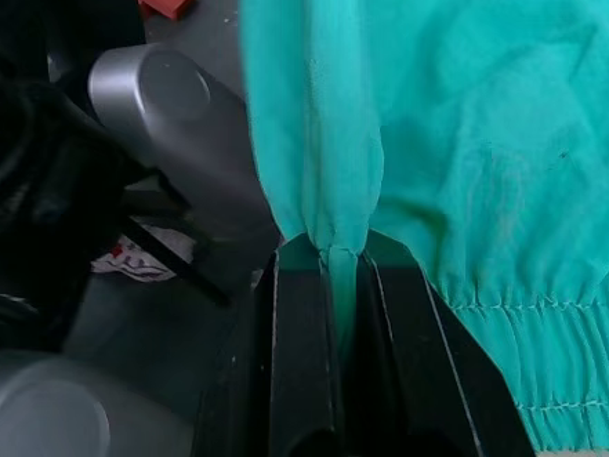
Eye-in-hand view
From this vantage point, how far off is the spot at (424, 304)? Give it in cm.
approximately 7.3 centimetres
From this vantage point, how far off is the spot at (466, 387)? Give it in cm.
approximately 6.4 centimetres
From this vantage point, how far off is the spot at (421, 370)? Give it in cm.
approximately 6.5 centimetres
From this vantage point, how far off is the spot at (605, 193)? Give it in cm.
approximately 11.5 centimetres
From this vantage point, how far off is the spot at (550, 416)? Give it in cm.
approximately 10.2 centimetres
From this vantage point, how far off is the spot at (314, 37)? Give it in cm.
approximately 8.8 centimetres
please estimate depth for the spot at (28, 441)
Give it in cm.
approximately 25.0 centimetres
